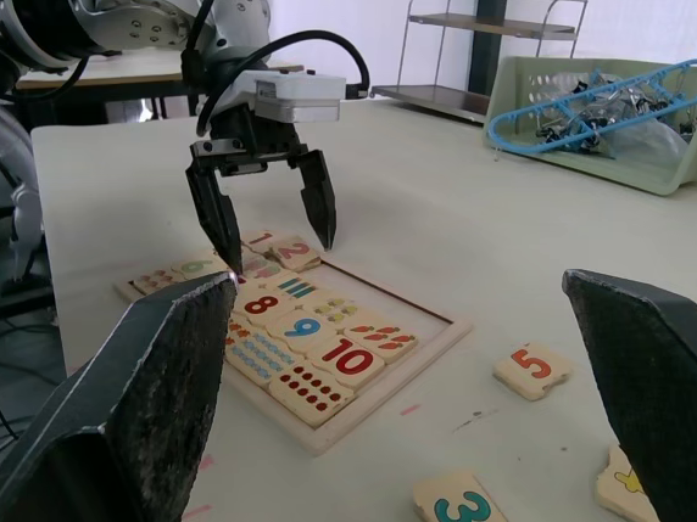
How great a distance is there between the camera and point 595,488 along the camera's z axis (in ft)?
0.61

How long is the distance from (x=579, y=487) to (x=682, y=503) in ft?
0.46

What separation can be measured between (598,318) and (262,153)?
10.89 inches

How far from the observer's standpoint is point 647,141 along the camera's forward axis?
22.20 inches

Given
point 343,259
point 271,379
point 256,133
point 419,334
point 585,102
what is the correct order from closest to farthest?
point 271,379, point 419,334, point 256,133, point 343,259, point 585,102

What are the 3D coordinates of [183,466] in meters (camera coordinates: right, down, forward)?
(-0.026, 0.032, 0.074)

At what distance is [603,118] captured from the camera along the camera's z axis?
584 mm

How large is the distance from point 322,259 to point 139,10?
20.4 centimetres

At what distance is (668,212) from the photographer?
17.27 inches

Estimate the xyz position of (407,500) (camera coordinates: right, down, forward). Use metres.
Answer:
(0.023, 0.093, 0.184)

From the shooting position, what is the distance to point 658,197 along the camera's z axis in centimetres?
47.2

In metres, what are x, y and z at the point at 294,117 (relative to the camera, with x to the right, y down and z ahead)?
(-0.033, -0.086, 0.284)

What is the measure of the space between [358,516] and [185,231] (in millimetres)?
290

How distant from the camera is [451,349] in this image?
265 millimetres

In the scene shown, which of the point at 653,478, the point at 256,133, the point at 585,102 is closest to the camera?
the point at 653,478

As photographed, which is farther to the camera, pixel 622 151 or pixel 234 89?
pixel 622 151

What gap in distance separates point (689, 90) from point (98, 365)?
789mm

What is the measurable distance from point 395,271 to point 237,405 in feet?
0.51

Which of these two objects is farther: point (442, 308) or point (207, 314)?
point (442, 308)

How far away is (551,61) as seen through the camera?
0.65m

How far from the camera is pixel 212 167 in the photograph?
1.042ft

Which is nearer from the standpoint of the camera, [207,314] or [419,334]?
[207,314]

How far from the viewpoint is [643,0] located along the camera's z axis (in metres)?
0.77
